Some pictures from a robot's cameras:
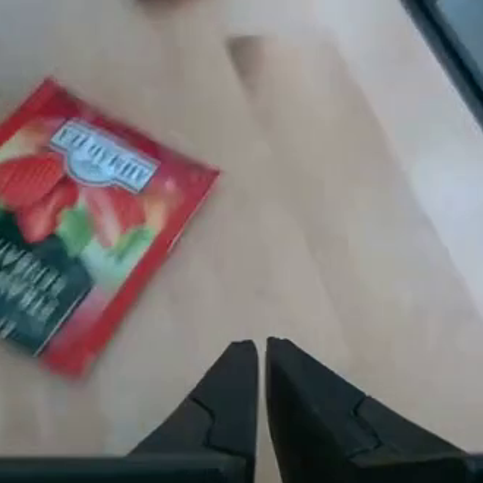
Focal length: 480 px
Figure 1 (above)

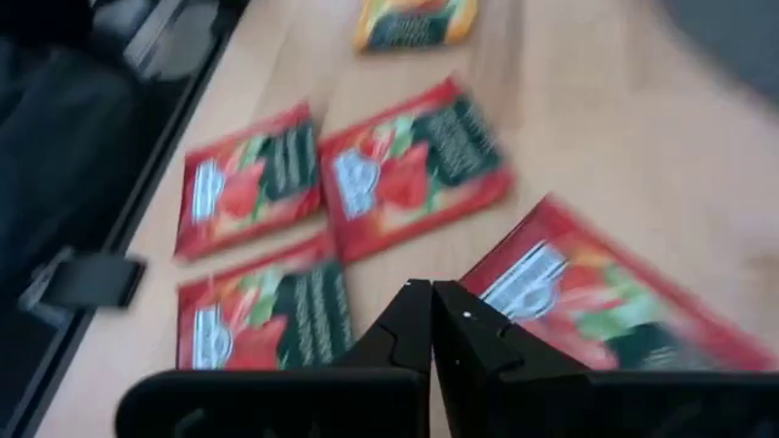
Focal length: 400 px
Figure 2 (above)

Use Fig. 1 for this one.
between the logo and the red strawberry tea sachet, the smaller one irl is the logo.
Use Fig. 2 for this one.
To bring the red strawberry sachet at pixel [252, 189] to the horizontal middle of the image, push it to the right.
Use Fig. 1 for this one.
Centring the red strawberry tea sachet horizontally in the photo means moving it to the right.
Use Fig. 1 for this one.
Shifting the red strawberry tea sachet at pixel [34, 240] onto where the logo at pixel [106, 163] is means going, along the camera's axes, 0.017 m right, 0.025 m up and 0.015 m forward.
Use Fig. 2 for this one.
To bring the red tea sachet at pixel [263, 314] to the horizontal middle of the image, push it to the right.
